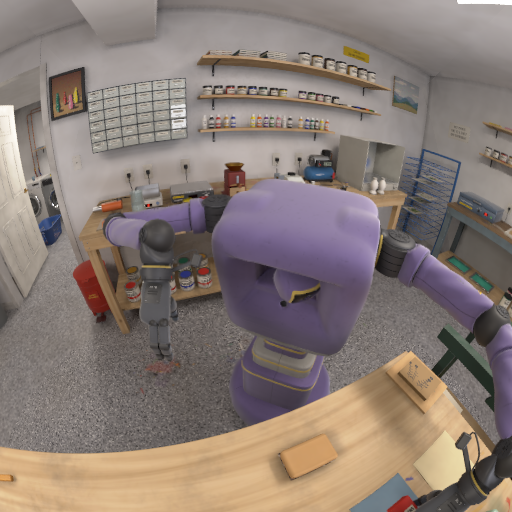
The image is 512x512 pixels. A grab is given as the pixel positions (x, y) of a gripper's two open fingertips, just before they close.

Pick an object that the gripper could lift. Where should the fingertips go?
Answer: [[298, 440], [316, 474]]

